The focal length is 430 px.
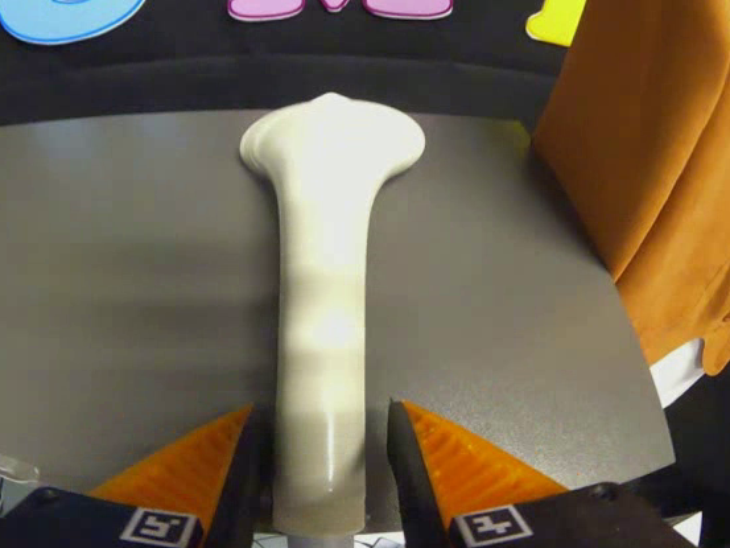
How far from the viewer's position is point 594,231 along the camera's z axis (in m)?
0.242

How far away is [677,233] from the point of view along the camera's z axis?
0.197m

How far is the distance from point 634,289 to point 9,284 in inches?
14.51

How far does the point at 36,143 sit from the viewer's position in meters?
0.254

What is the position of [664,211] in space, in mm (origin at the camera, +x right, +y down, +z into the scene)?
(165, -33, 192)

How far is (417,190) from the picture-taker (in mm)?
248

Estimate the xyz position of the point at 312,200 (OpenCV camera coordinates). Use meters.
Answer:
(-0.024, -0.039, 0.196)

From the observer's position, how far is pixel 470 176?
26.0 cm

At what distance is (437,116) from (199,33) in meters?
0.456

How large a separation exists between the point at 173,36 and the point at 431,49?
422mm

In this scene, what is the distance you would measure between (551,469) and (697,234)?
16.7 centimetres

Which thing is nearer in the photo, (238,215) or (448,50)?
(238,215)

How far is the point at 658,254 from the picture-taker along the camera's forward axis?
0.211m

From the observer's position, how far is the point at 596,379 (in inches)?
7.16

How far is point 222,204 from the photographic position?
234mm

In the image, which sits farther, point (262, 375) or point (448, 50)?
point (448, 50)

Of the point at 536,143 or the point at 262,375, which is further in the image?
the point at 536,143

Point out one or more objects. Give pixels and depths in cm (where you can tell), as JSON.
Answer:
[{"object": "orange button-up shirt", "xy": [720, 93]}, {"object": "white garment steamer", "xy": [324, 266], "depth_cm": 17.6}, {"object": "grey table", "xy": [73, 291], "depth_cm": 18.7}]
